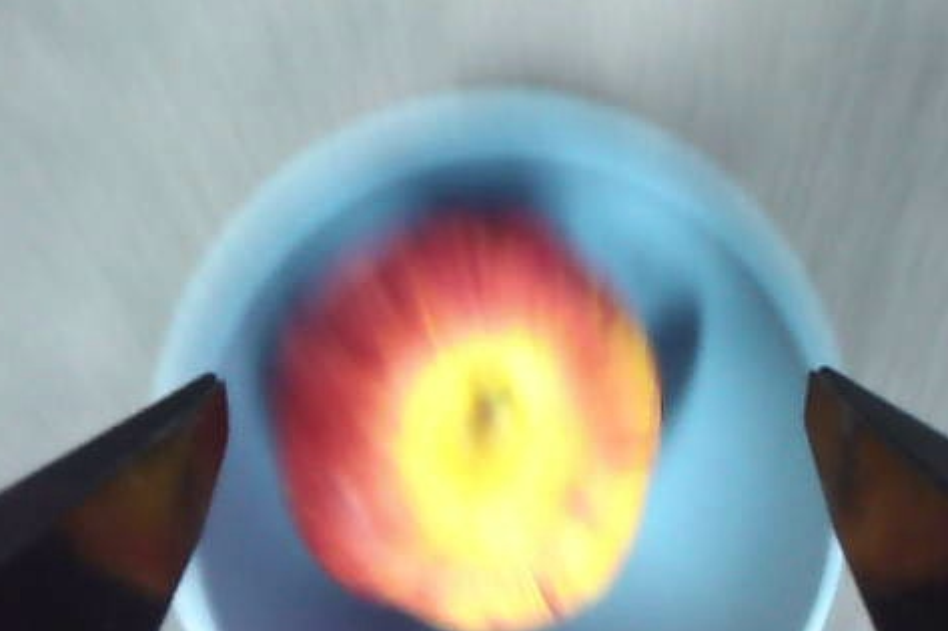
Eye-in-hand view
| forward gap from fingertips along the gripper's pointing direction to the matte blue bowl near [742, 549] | 0.038 metres. |
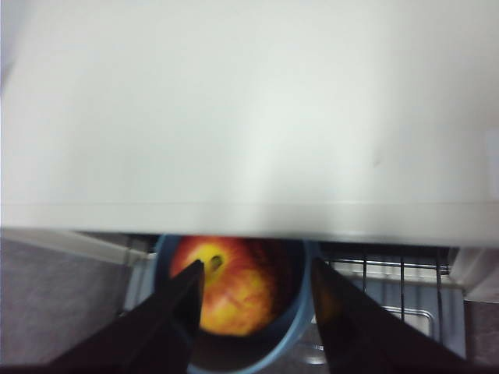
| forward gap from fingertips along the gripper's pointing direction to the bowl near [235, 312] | 0.038 metres. |
